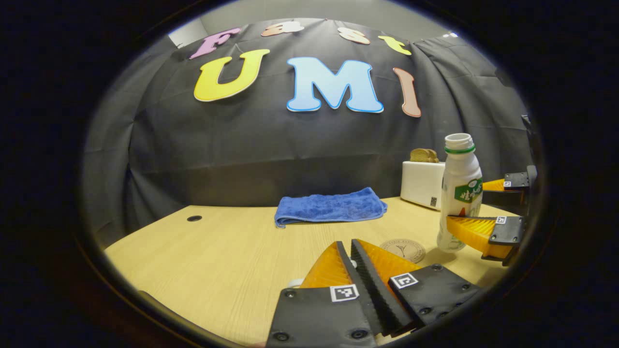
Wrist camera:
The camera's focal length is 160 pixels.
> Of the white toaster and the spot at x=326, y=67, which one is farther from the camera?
the spot at x=326, y=67
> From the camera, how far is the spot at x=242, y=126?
50.6 centimetres
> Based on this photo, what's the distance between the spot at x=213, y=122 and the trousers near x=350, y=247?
I'd need a view that shows the trousers, and this one doesn't.
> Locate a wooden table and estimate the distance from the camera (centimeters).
x=217, y=256, 23.1 centimetres
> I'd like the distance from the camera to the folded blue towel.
46.4 centimetres
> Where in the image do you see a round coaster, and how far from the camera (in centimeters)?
x=403, y=249, 22.2 centimetres
